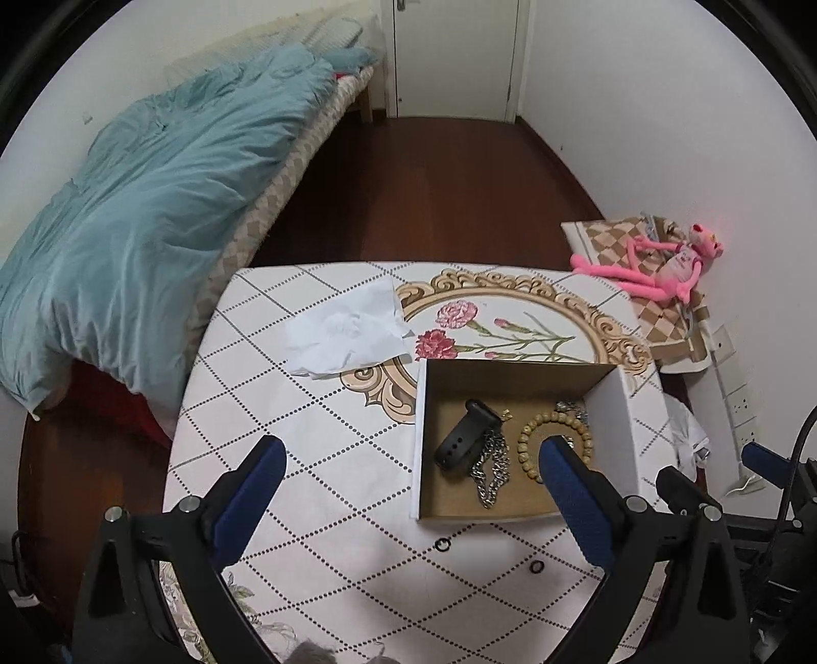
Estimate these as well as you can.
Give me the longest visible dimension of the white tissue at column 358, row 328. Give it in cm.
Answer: ~12.8 cm.
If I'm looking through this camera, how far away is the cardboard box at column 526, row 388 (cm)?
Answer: ~26.8 cm.
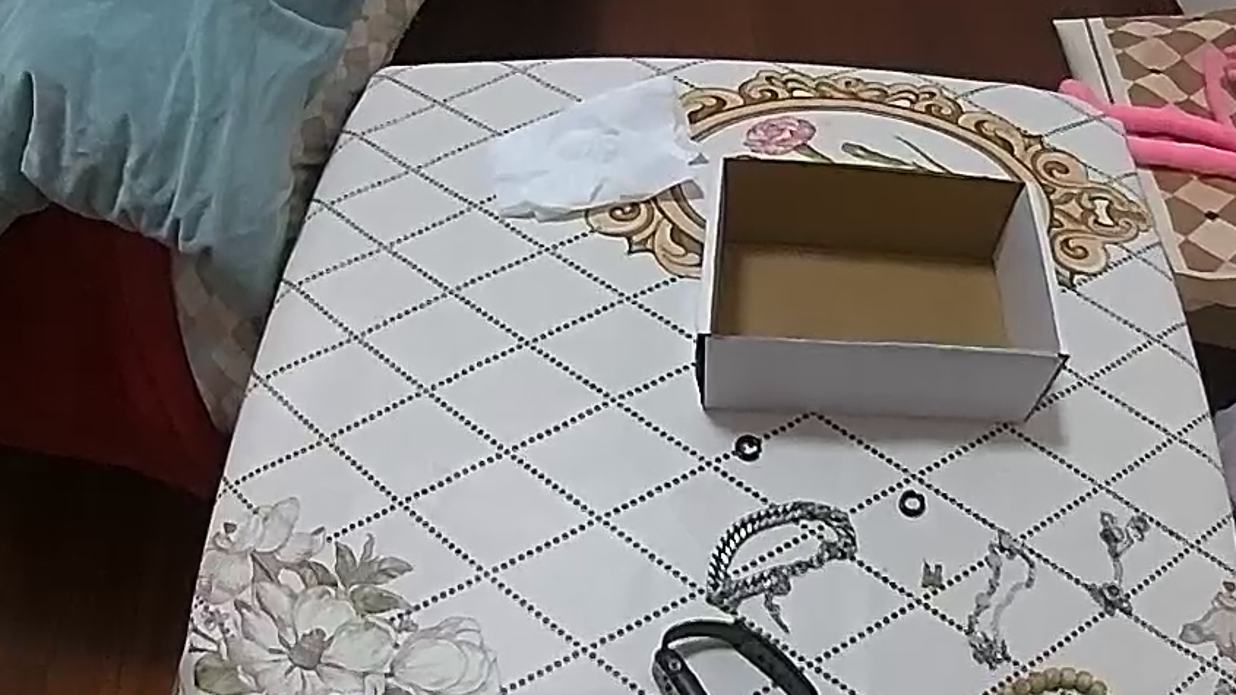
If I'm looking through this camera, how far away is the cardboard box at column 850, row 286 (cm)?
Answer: ~51.1 cm.
